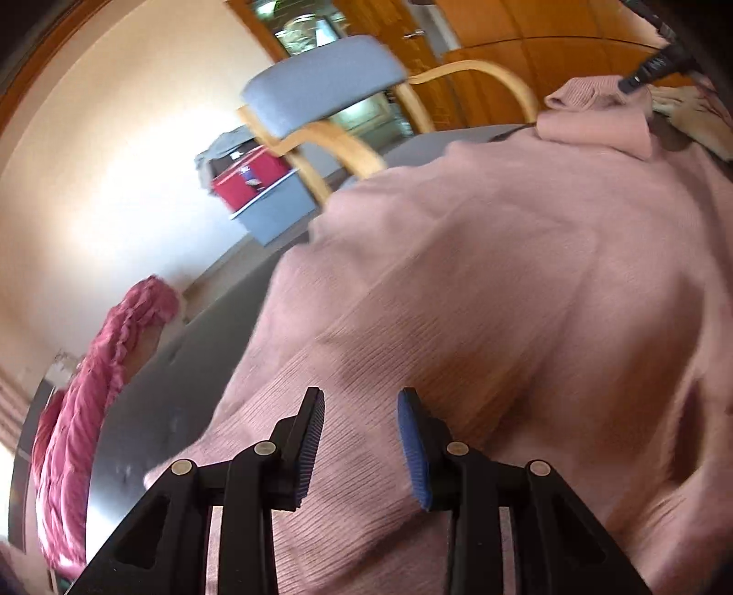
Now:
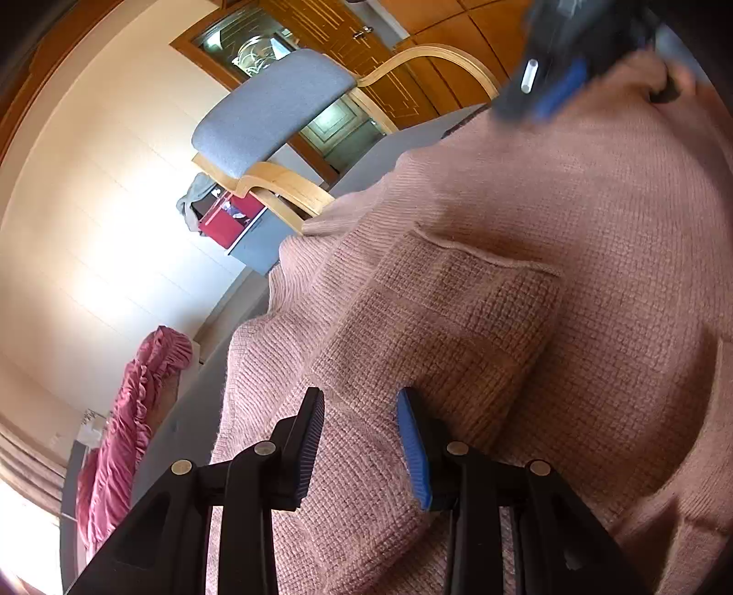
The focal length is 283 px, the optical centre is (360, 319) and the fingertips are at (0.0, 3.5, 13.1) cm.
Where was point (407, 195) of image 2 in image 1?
[459, 175]
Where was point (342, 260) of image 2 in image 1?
[396, 216]
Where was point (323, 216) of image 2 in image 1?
[375, 179]
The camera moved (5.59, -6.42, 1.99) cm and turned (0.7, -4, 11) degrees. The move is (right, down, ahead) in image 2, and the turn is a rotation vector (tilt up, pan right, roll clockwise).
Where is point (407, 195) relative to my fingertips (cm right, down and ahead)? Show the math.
Same point in image 1: (459, 175)
Lens distortion: too large to triangulate
Depth by eye ≈ 22.6 cm
Right of the camera ≈ 4.1 cm
Down from the camera ≈ -10.7 cm
From the fingertips = (right, down, depth) - fingertips = (4.1, -10.7, 22.6) - (0.0, 3.5, 13.1) = (4.1, -14.2, 9.5) cm
Is that point where the fingertips would close? no
